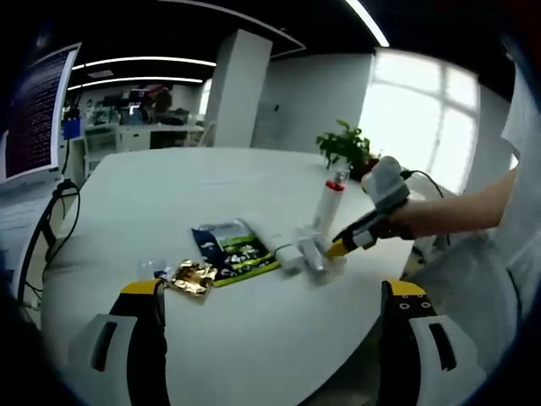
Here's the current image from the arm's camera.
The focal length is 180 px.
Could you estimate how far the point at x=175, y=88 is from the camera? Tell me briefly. Looks like 452.9 cm.
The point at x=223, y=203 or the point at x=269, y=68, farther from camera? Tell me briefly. Farther: the point at x=269, y=68
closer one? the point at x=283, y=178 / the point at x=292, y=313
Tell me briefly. The point at x=292, y=313 is closer.
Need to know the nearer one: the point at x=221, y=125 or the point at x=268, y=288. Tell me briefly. Looks like the point at x=268, y=288.
